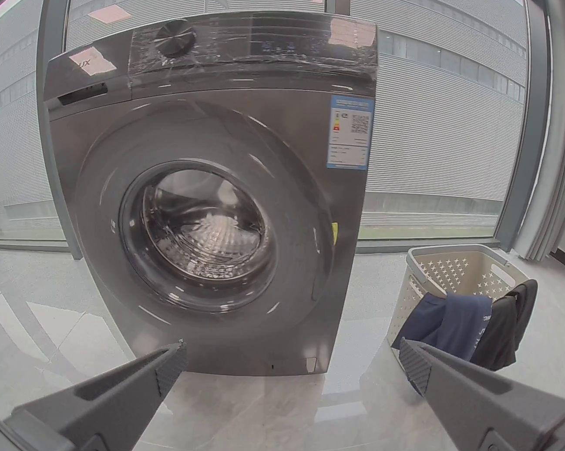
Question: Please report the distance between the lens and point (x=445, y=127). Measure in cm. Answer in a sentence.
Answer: Point (x=445, y=127) sits 105.4 cm from the camera.

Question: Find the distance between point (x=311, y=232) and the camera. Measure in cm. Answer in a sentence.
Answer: The camera is separated from point (x=311, y=232) by 37.8 cm.

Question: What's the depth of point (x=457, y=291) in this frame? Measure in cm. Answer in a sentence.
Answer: From where the picture was taken, point (x=457, y=291) is about 70.2 cm away.

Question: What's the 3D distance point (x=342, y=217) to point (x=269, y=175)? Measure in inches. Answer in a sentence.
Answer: Taking depth into account, point (x=342, y=217) and point (x=269, y=175) are 5.6 in apart.

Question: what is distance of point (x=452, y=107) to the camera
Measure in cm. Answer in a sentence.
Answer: Point (x=452, y=107) lies at roughly 100.5 cm from the camera.

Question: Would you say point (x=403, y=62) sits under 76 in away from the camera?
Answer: yes

